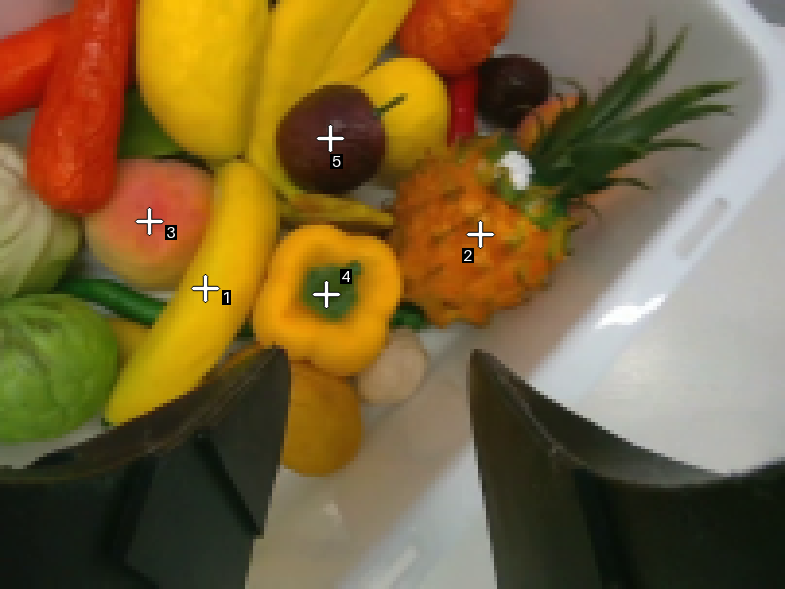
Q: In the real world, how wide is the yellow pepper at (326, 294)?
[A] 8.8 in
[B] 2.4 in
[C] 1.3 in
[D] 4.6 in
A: [B] 2.4 in
